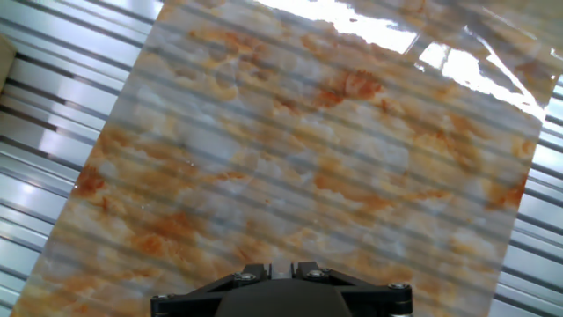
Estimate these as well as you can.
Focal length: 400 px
please estimate depth for the spot at x=317, y=216
In millimetres, please. Digits only. -> 571
the depth at the spot at x=215, y=217 (millimetres)? Digits only. -> 564
Compute the depth of the spot at x=473, y=121 in camera coordinates. In millimetres, please. Digits only. -> 607
Could you estimate how far the spot at x=536, y=84 is from the camera (millimetres)? Digits only. -> 622
